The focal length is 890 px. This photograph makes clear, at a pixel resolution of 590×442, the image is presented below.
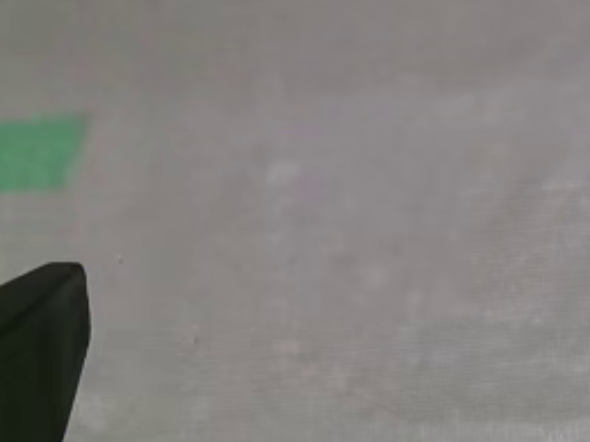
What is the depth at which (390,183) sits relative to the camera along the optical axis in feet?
0.749

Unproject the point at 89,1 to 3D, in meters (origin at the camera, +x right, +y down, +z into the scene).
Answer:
(-0.055, -0.059, 0.234)

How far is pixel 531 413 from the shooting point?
22.5 cm

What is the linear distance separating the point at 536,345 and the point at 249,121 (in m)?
0.094

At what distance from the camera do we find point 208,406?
0.764 feet

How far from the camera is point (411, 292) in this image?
0.228 meters

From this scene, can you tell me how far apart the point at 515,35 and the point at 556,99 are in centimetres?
2.0

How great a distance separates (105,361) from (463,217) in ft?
0.328

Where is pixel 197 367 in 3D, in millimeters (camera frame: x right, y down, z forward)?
(-25, 38, 233)

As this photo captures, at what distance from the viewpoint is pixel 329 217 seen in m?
0.230

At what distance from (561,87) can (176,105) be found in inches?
3.97

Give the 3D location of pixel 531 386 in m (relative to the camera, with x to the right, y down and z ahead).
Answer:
(0.061, 0.042, 0.225)

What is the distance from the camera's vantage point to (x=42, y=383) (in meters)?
0.095

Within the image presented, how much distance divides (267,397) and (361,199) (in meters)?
0.056

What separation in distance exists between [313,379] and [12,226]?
89 mm

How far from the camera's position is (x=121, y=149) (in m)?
0.234

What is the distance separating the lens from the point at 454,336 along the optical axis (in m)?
0.227

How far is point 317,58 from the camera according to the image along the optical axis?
229 millimetres
